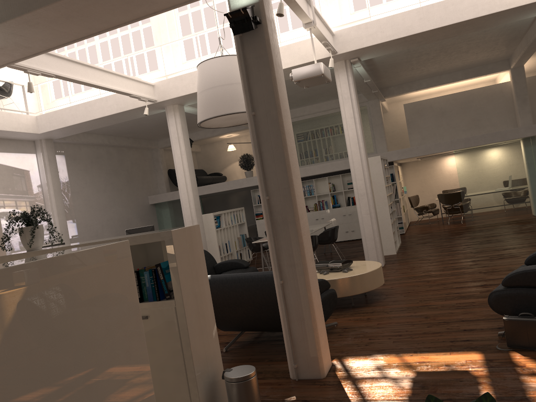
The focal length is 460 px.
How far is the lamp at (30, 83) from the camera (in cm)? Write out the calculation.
Endpoints: (28, 72), (29, 92)
Physical size: about 36.9 cm
Size in pixels = sqrt((29 - 28)^2 + (92 - 72)^2) = 20 px
Depth = focal length * physical size / size in pixels = 460 * 36.9 / 20 = 848.7 cm
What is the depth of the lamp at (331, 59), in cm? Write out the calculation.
Endpoints: (331, 51), (330, 68)
Physical size: about 36.9 cm
Size in pixels = sqrt((331 - 330)^2 + (68 - 51)^2) = 17 px
Depth = focal length * physical size / size in pixels = 460 * 36.9 / 17 = 998.5 cm
